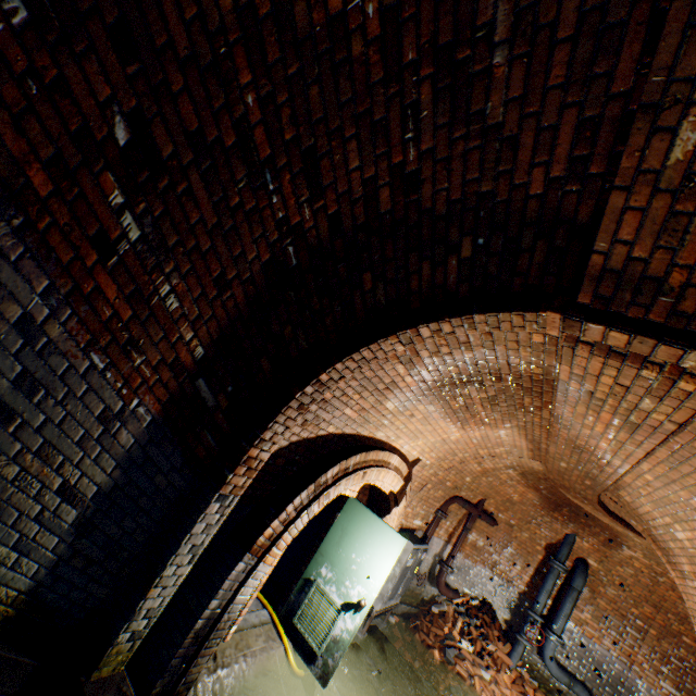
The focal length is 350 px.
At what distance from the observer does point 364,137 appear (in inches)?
81.2

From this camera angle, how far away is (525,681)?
810 centimetres

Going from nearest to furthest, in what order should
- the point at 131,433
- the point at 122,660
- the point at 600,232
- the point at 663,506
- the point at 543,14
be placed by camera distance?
the point at 543,14
the point at 600,232
the point at 131,433
the point at 122,660
the point at 663,506

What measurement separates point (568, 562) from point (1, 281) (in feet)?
38.6

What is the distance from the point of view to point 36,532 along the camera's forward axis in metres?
2.12

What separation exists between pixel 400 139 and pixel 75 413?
2507 mm

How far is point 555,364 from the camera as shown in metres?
2.97

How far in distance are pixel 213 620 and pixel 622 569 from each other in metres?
9.63

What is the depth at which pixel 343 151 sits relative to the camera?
210 cm

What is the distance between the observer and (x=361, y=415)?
3.98 meters

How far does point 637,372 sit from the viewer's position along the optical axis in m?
2.22

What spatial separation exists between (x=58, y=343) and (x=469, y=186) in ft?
8.25

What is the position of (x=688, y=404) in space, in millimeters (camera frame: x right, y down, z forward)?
(2158, 355, 2203)

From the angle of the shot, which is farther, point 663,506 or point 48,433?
point 663,506

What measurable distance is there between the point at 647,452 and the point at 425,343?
7.58 ft

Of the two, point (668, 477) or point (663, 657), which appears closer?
point (668, 477)

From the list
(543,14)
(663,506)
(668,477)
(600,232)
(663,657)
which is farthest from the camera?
(663,657)

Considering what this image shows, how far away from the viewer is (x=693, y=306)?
1.83 meters

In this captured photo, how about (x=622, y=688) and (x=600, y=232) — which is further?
(x=622, y=688)

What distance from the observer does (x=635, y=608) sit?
8.18 metres

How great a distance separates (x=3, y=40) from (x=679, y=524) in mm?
6805

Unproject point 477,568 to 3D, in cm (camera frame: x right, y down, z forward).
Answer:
(339, 574, 907)

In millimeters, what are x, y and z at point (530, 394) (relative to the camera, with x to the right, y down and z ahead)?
(1967, 499, 3758)
